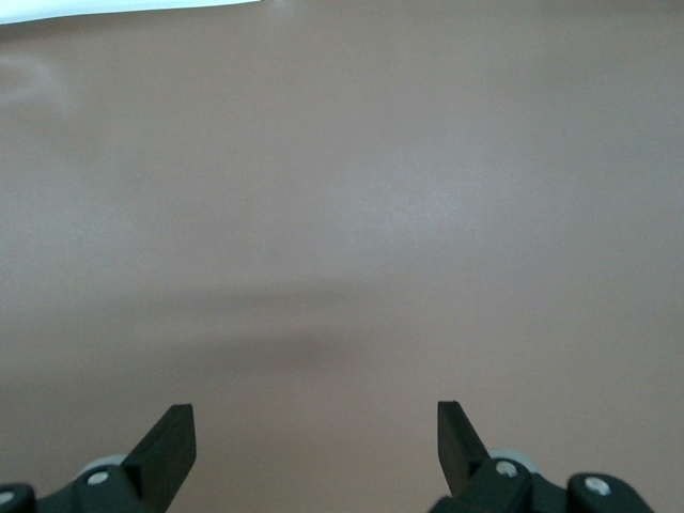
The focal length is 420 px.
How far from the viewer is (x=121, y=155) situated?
622 millimetres

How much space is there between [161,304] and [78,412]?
0.217 meters

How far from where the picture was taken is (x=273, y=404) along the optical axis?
2.049ft

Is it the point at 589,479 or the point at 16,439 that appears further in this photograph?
the point at 16,439

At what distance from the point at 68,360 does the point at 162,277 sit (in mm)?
200

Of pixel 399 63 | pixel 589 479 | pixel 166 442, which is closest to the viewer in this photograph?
pixel 589 479

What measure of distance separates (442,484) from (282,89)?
0.638 m

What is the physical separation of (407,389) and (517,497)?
543mm

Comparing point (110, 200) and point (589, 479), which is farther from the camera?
point (110, 200)

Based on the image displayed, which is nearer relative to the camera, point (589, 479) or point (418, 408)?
point (589, 479)

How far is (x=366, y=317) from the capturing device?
2.020 ft

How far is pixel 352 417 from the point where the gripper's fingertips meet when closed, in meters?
0.491

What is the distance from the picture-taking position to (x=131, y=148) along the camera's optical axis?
24.45 inches

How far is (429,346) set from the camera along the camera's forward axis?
61.4 centimetres

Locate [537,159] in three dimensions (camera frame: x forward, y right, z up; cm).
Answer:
(59.9, 28.1, 14.3)

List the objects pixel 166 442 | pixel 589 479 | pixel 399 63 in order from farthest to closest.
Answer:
pixel 399 63 → pixel 166 442 → pixel 589 479

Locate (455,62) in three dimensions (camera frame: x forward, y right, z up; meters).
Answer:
(0.600, 0.163, 0.286)

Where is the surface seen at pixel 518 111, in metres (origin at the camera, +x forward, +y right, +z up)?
(0.598, 0.254, 0.213)

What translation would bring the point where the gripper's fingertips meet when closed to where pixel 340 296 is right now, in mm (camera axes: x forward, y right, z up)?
(452, 5, 3)

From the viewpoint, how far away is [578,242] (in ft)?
1.971

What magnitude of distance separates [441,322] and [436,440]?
17.9cm

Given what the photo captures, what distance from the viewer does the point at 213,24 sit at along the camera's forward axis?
2.005 ft

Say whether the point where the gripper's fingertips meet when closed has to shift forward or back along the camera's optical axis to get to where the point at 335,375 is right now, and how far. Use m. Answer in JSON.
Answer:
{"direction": "forward", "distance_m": 0.456}

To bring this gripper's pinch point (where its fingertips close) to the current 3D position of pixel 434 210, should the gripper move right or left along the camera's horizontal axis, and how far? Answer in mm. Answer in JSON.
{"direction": "right", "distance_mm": 143}

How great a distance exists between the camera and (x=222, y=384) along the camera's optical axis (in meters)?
0.626

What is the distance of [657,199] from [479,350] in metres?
0.338

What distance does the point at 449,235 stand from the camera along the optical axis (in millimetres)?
608
